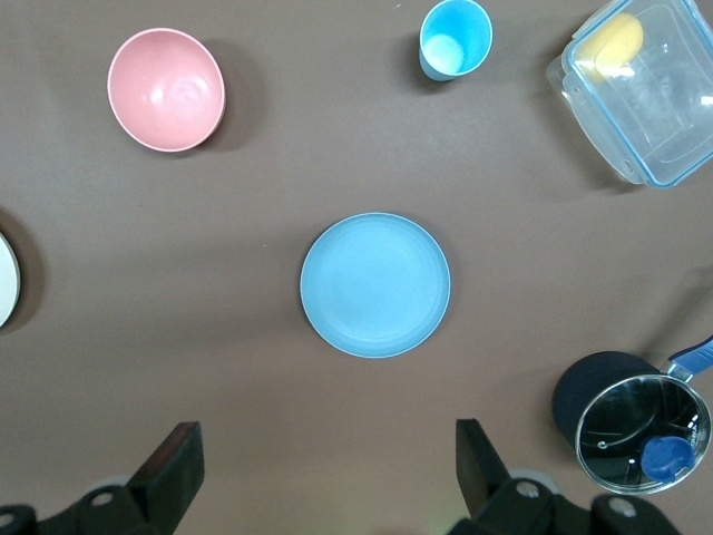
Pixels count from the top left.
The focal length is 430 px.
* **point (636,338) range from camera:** 61 centimetres
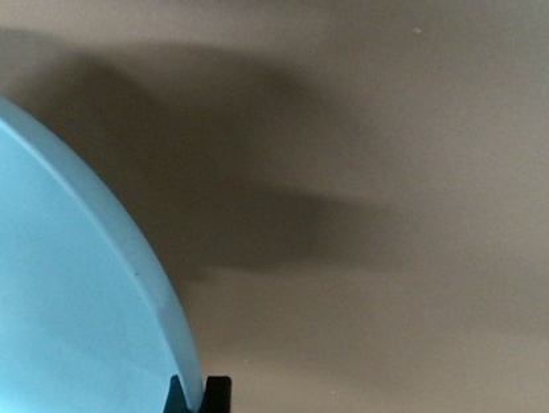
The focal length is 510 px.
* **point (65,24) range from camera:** 19 centimetres
